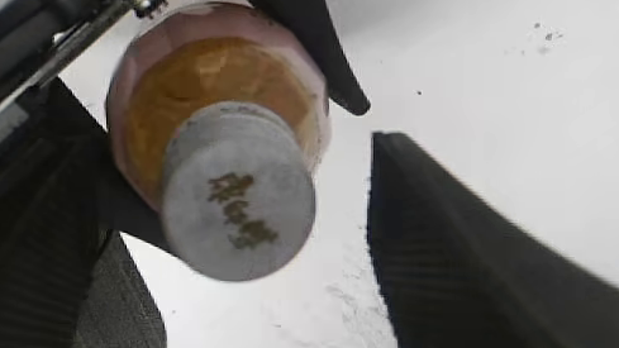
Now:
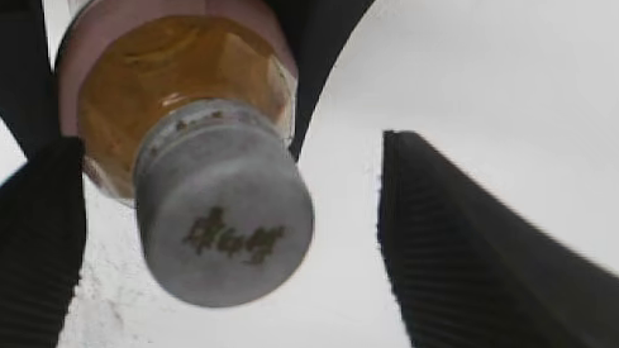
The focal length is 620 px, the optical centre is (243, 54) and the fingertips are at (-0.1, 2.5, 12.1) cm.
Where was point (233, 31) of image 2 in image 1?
[200, 47]
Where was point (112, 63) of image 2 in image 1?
[131, 131]
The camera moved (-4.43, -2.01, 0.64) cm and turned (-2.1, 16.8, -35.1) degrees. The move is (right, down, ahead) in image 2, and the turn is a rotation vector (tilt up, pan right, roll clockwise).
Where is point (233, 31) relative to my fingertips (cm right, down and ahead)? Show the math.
Same point in image 1: (200, 47)
Lens distortion: small
Without the rotation = (200, 47) rotated by (2.1, -16.8, 35.1) degrees = (40, -57)
Shift in x = 40 - 233 = -193 px
Pixels from centre = 40 - 243 = -203 px
Depth = (focal length * move right - pixels from centre * move ahead) / shift = (620 * (-4.43) - (-203) * 0.64) / (-193) = (-2746.6 - (-129.92)) / (-193) = -2616.68 / (-193) = 13.6 cm
Right of the camera = (x - centre x) * depth / focal length = (233 - 243) * 13.6 / 620 = -0.2 cm
Down from the camera = (y - centre y) * depth / focal length = (31 - 54) * 13.6 / 620 = -0.5 cm
From the fingertips = (right, down, depth) - fingertips = (-0.2, -0.5, 13.6) - (-0.1, 2.5, 12.1) = (-0.1, -3.0, 1.5) cm
Between the fingers? no
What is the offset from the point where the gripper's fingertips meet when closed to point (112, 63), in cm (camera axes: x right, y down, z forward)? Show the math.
Same point in image 1: (131, 131)
Lens distortion: small
Without the rotation = (131, 131) rotated by (2.1, -16.8, 35.1) degrees = (-82, -29)
Shift in x = -82 - 112 = -194 px
Pixels from centre = -82 - 243 = -325 px
Depth = (focal length * move right - pixels from centre * move ahead) / shift = (620 * (-4.43) - (-325) * 0.64) / (-194) = (-2746.6 - (-208)) / (-194) = -2538.6 / (-194) = 13.1 cm
Right of the camera = (x - centre x) * depth / focal length = (112 - 243) * 13.1 / 620 = -2.8 cm
Down from the camera = (y - centre y) * depth / focal length = (63 - 54) * 13.1 / 620 = 0.2 cm
From the fingertips = (right, down, depth) - fingertips = (-2.8, 0.2, 13.1) - (-0.1, 2.5, 12.1) = (-2.7, -2.3, 1.0) cm
Between the fingers? no
